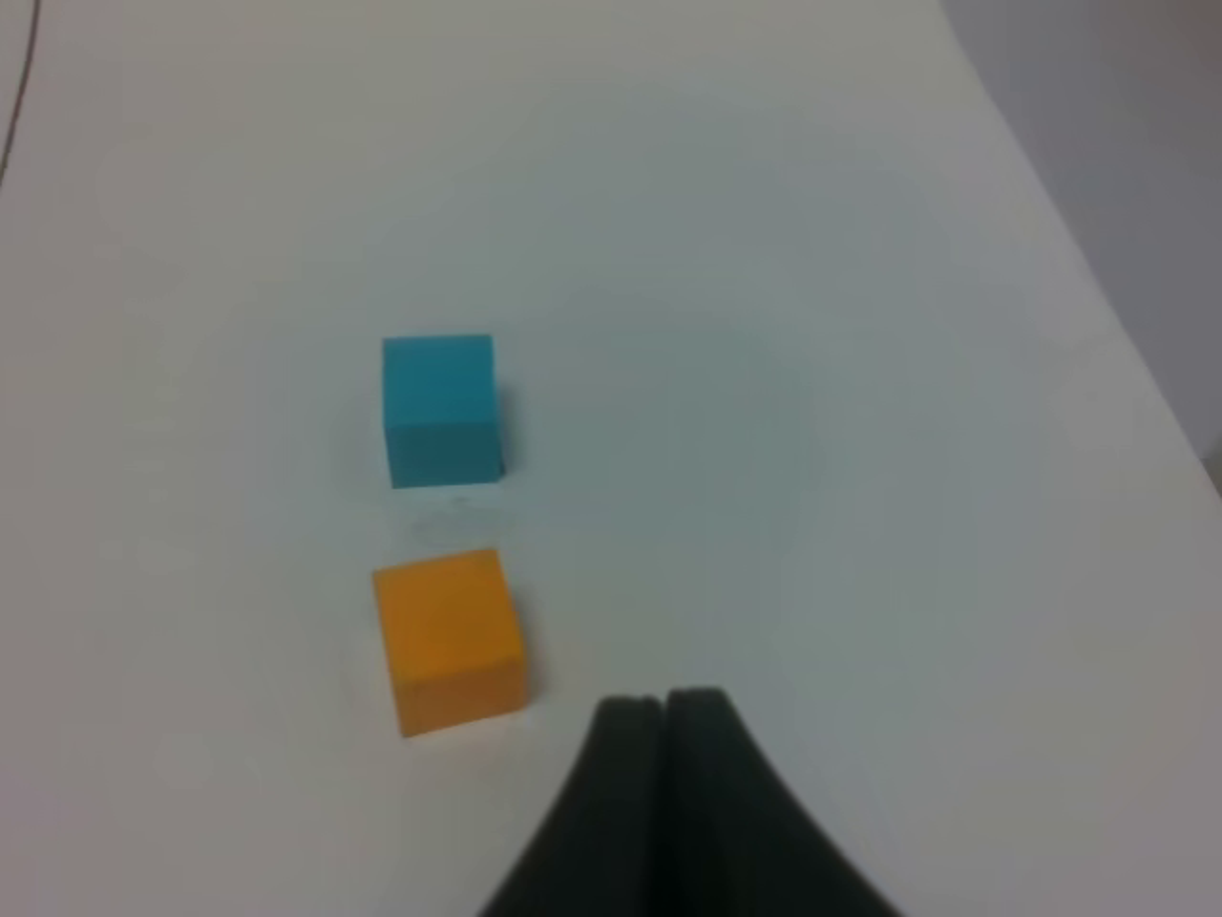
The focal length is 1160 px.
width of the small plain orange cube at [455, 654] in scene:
4.0 centimeters
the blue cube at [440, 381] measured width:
3.9 centimeters
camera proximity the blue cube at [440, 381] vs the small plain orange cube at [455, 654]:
the small plain orange cube
